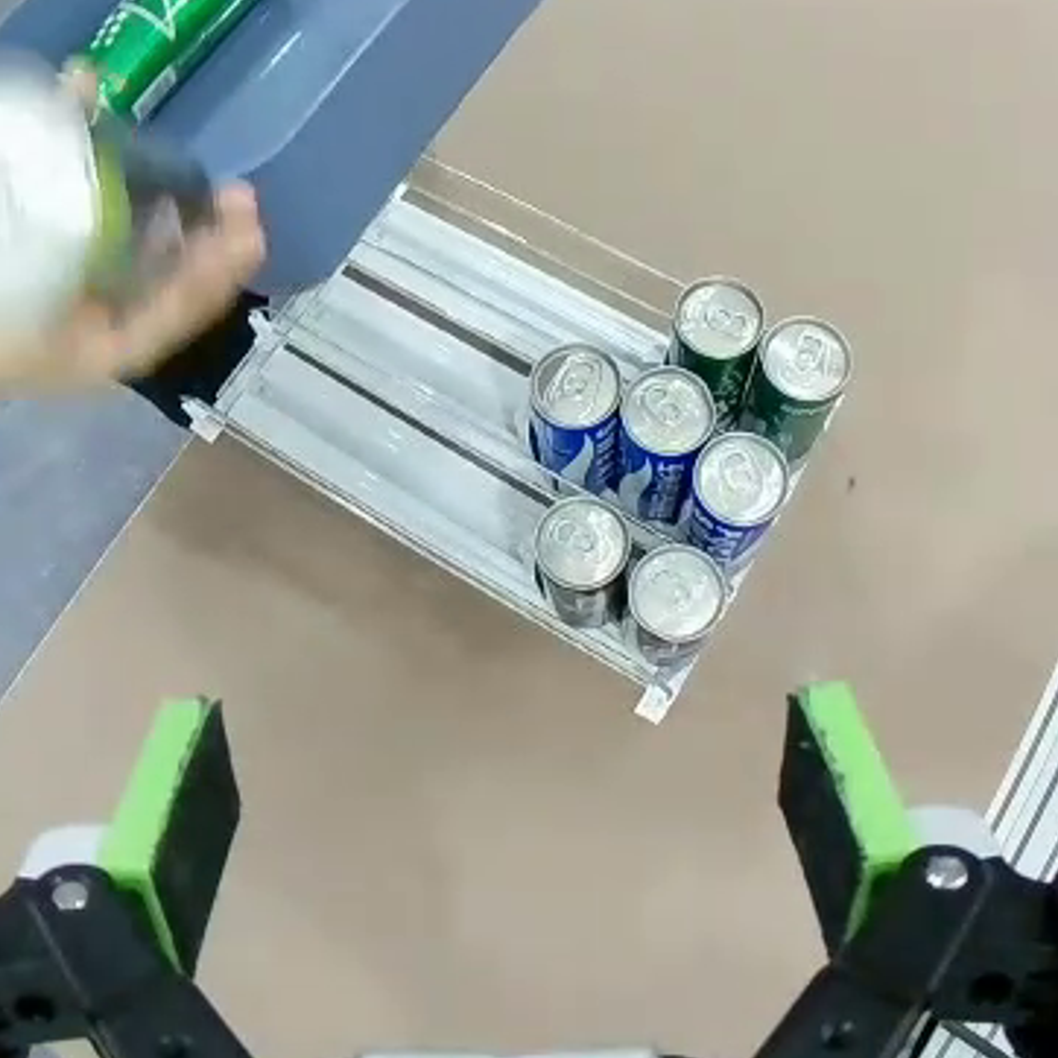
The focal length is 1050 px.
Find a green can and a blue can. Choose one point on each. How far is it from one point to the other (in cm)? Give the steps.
Green can: at (176, 13), depth: about 48.5 cm
Blue can: at (574, 378), depth: about 57.6 cm
Offset across the image: about 27.1 cm
Depth offset = 57.6 - 48.5 = 9.1 cm
Total distance = sqrt(offset across the image^2 + depth offset^2) = sqrt(27.1^2 + 9.1^2) = 28.6 cm
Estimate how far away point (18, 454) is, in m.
1.705
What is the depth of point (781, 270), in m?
0.747
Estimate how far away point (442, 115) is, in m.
0.506
